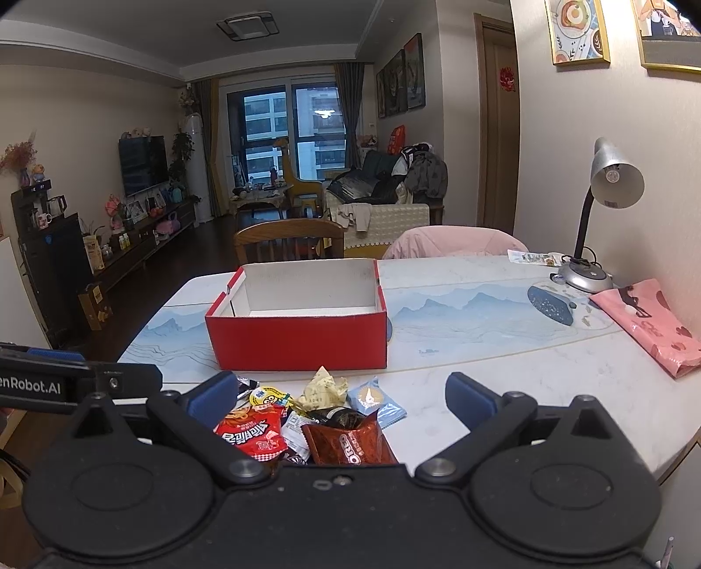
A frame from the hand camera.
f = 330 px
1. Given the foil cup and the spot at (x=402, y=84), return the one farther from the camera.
Foil cup not found
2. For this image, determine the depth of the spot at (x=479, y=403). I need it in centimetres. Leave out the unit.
9.9
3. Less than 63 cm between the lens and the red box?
Yes
